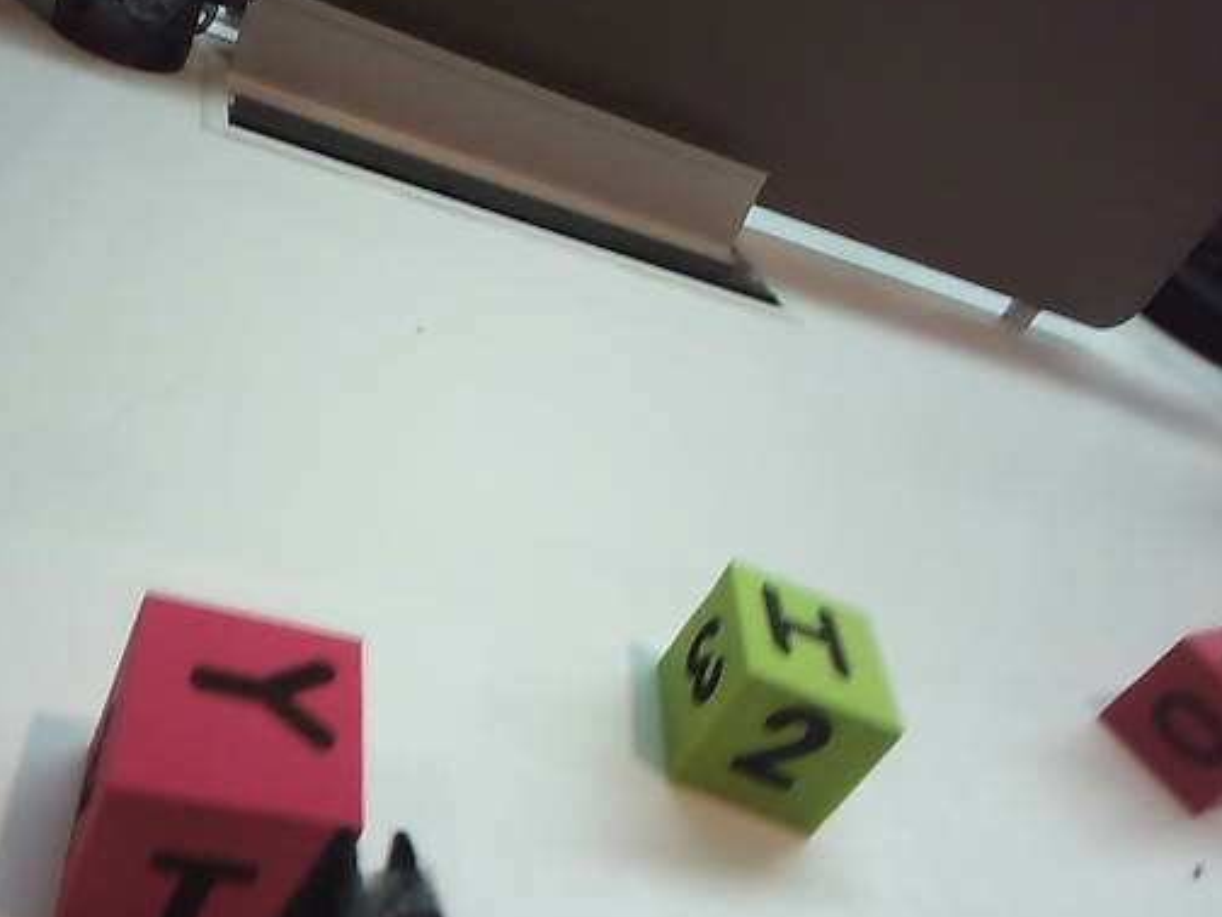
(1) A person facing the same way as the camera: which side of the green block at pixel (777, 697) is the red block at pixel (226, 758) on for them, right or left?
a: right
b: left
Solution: b
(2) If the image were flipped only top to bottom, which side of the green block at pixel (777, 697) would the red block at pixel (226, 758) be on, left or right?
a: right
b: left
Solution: b
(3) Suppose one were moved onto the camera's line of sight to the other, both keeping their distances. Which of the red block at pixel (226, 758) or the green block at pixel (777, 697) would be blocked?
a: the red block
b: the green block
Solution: b
